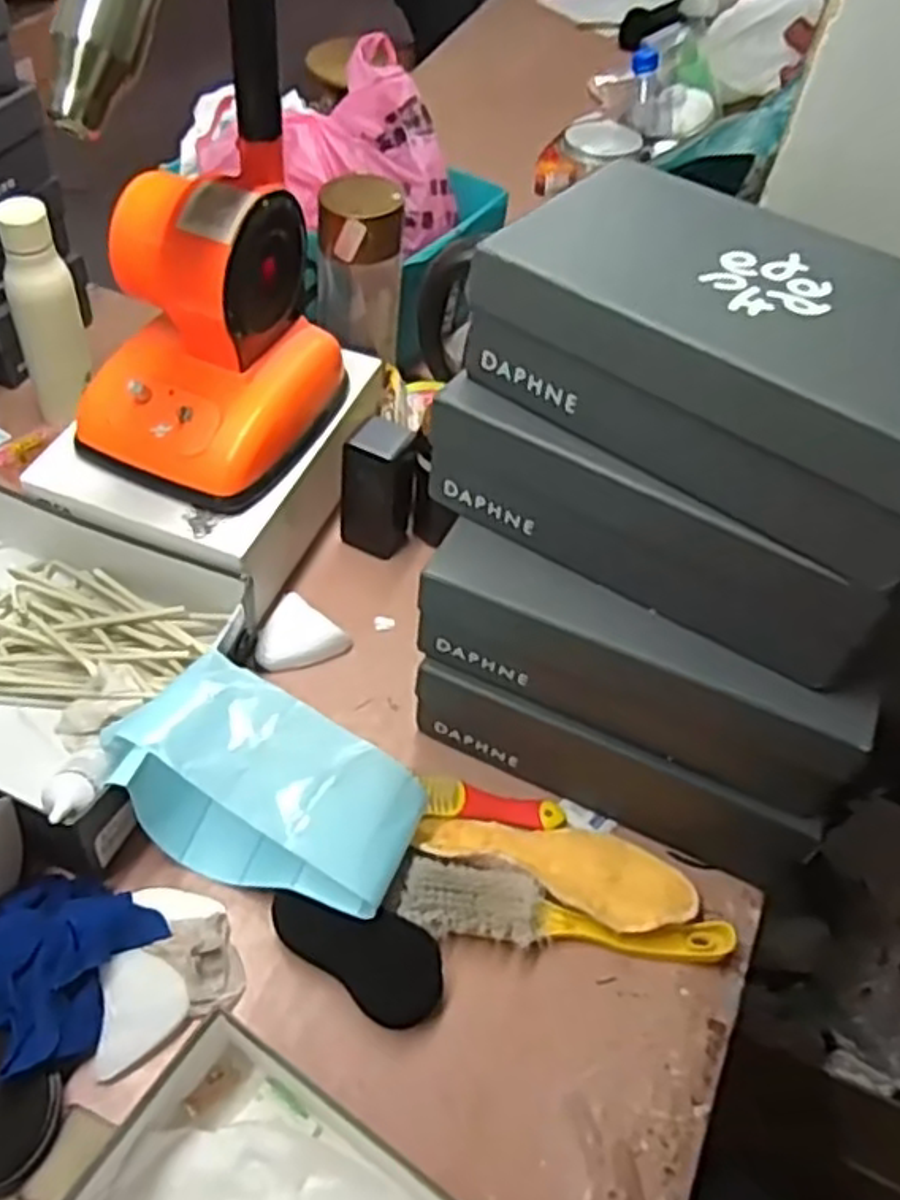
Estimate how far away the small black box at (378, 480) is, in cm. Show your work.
Opposite edges: (382, 415), (370, 556)
Physical size across the line of sight ~ 13.2 cm
Size in the image = sqrt((382 - 370)**2 + (556 - 415)**2) = 142 px
Focal length ~ 930 px
Depth = focal length * physical size / size in the image = 930 * 13.2 / 142 = 86.5 cm
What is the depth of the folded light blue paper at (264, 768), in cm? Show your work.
Opposite edges: (106, 727), (390, 888)
Physical size across the line of sight ~ 24.3 cm
Size in the image = sqrt((390 - 106)**2 + (888 - 727)**2) = 326 px
Depth = focal length * physical size / size in the image = 930 * 24.3 / 326 = 69.3 cm
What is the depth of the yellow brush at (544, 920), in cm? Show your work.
Opposite edges: (394, 893), (736, 933)
Physical size across the line of sight ~ 24.6 cm
Size in the image = sqrt((736 - 394)**2 + (933 - 893)**2) = 344 px
Depth = focal length * physical size / size in the image = 930 * 24.6 / 344 = 66.5 cm
